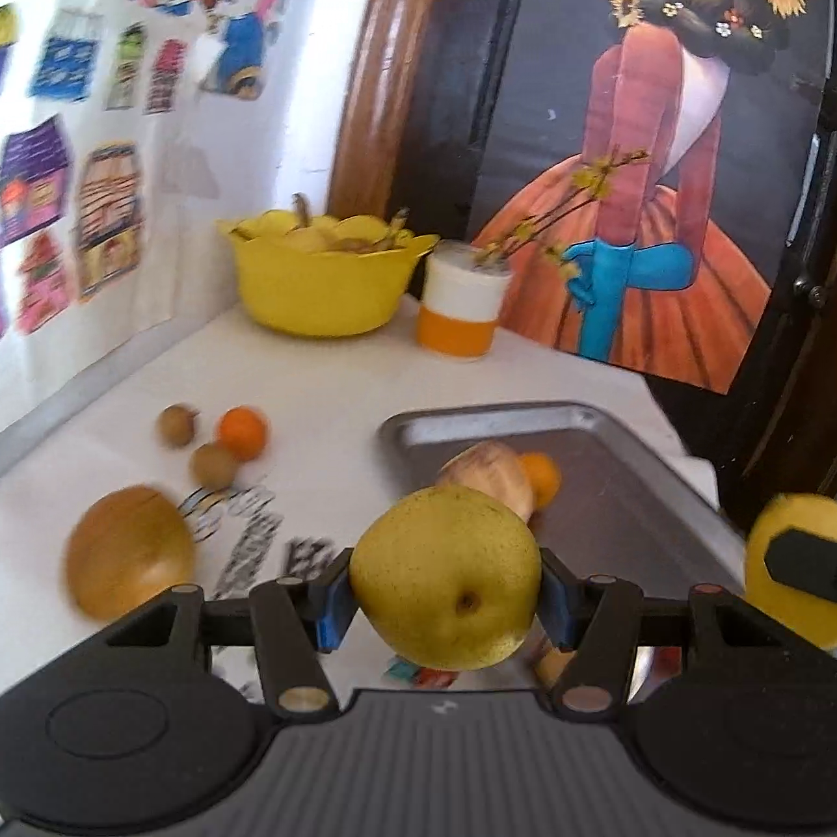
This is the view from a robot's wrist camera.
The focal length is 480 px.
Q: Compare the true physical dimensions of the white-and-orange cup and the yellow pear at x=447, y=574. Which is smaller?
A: The yellow pear.
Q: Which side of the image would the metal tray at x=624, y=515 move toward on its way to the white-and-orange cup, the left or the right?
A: Left.
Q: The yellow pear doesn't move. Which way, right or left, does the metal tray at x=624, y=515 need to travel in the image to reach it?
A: Left.
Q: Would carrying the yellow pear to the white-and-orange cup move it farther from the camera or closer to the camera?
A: Farther.
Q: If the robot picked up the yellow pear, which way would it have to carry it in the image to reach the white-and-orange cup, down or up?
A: Up.
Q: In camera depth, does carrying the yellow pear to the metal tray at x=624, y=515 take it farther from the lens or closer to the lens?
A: Farther.
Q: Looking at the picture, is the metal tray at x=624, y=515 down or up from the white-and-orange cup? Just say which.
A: Down.
